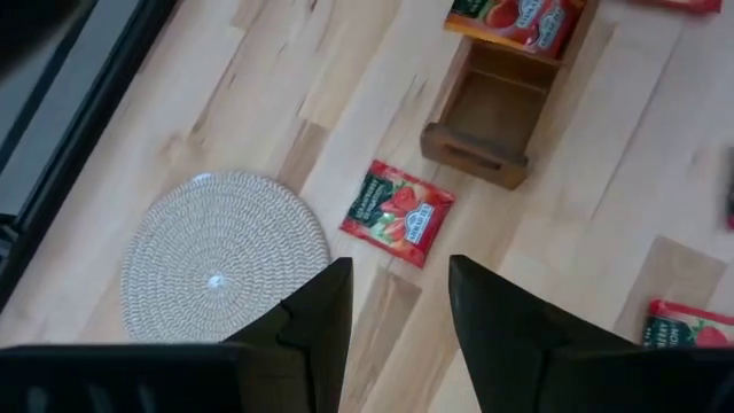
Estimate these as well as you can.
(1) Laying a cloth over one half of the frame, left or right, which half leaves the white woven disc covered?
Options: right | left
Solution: left
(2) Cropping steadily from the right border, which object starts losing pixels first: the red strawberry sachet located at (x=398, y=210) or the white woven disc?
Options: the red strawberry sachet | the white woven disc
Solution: the red strawberry sachet
